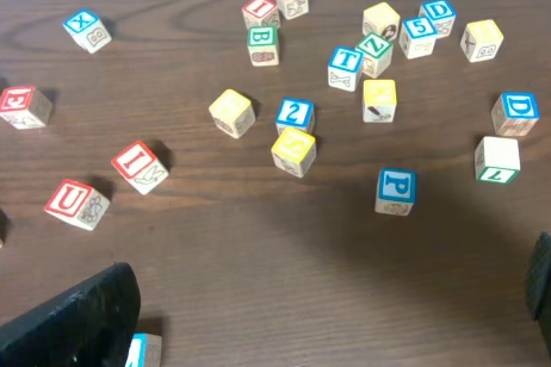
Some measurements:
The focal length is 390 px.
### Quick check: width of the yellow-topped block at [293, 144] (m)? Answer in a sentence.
The yellow-topped block at [293, 144] measures 0.030 m across.

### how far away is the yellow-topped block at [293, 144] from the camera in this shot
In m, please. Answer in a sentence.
From the lens, the yellow-topped block at [293, 144] is about 0.341 m away.

